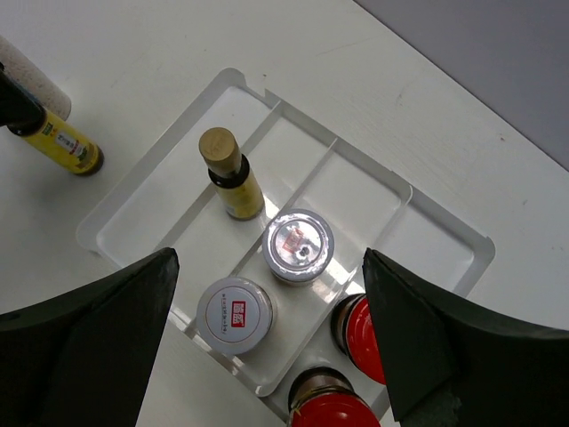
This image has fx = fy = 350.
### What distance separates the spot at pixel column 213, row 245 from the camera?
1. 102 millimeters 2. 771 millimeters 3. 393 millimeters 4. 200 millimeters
3

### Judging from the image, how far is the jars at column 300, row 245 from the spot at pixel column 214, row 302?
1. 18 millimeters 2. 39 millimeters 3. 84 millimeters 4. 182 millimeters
3

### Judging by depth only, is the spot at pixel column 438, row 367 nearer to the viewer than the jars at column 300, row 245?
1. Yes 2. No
1

